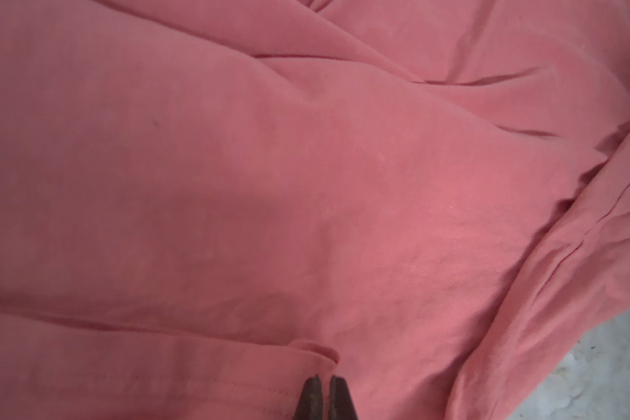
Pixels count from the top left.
(1) Relative to the gripper, where exactly is the cloth at (265, 176): left/right, above/below, ahead/behind?
Solution: left 1.1 inches / up 2.0 inches / forward 2.5 inches
